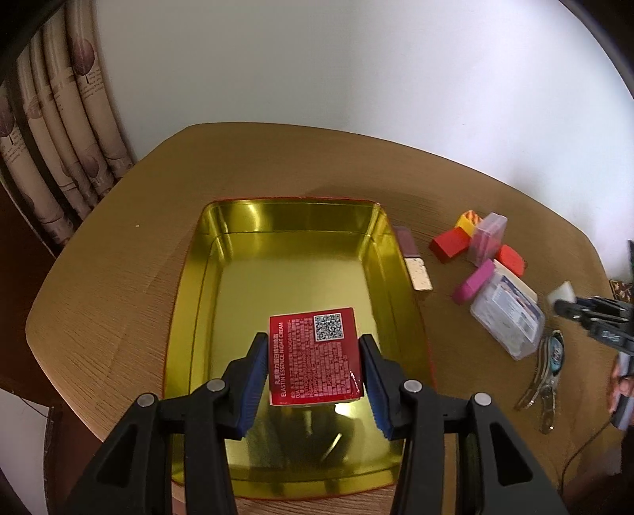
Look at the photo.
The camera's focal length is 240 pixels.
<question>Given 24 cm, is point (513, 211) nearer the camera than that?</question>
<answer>No.</answer>
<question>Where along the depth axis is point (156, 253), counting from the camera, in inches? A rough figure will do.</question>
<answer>Approximately 10 in.</answer>
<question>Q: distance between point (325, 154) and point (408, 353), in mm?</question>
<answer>Approximately 322 mm.</answer>
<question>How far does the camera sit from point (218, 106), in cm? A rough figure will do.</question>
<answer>Approximately 43 cm.</answer>
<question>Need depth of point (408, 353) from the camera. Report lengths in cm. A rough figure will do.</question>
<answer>Approximately 17 cm.</answer>
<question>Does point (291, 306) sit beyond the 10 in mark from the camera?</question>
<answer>No.</answer>
